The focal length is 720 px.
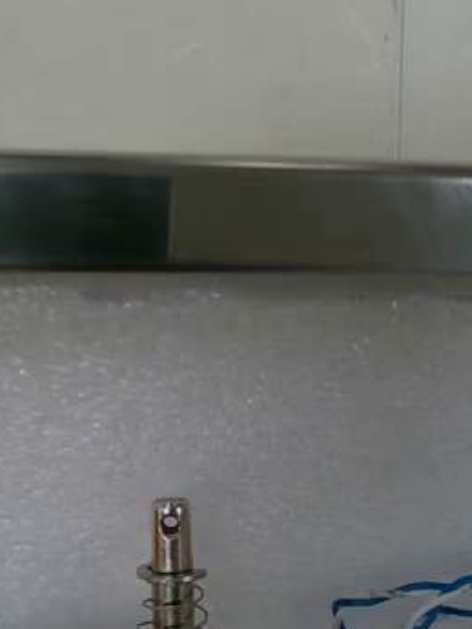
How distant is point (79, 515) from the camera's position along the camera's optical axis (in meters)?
0.109

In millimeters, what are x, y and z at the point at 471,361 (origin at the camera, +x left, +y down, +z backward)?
(-38, 8, -120)

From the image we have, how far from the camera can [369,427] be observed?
11.8 centimetres

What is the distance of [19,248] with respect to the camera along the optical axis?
0.077 metres

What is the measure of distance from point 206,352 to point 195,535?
0.098 feet

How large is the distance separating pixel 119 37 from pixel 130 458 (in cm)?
6.2

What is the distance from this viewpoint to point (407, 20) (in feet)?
0.370

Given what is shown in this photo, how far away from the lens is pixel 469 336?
12.0 cm

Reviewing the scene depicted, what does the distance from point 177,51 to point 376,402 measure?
62 millimetres

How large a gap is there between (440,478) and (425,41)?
7.0cm

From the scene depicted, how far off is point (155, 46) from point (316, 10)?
0.025 meters

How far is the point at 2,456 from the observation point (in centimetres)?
10.4

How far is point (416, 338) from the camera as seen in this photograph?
11.7cm

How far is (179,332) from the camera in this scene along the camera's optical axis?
0.355 feet

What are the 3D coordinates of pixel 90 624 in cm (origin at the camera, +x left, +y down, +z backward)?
(2.4, 5.0, -11.2)

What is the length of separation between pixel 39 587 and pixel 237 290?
0.184 ft

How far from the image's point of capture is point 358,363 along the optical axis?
0.116 m

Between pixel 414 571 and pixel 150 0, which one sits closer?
pixel 150 0

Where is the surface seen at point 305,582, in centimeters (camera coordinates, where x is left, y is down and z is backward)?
(-1.2, 4.5, -12.0)
